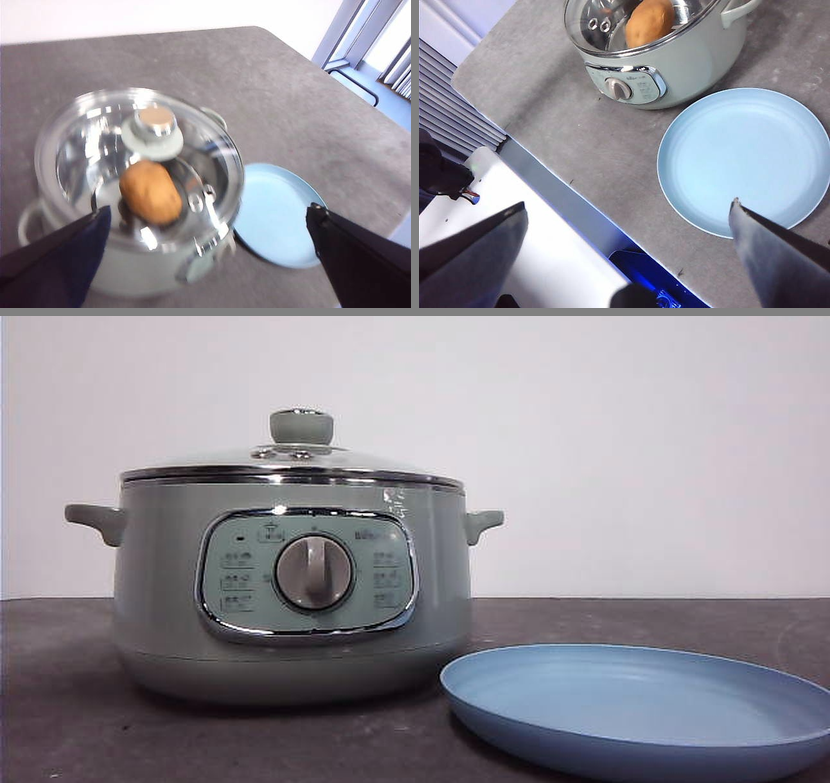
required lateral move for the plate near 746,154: right
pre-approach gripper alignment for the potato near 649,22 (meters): right by 0.028, then up by 0.096
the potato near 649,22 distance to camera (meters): 0.406
